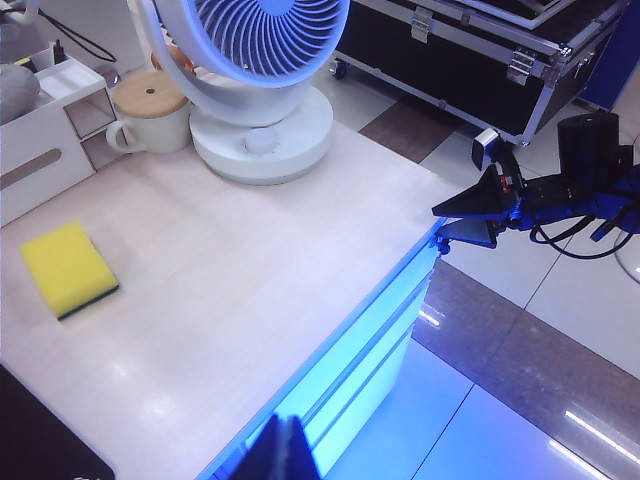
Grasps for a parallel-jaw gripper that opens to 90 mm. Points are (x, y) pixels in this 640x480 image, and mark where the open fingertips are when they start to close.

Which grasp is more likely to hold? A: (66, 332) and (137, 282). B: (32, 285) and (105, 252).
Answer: B

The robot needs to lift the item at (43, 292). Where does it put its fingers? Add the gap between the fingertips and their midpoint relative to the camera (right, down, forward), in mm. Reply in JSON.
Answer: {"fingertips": [[31, 293], [110, 253]], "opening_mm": 89, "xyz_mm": [-293, 36, 523]}

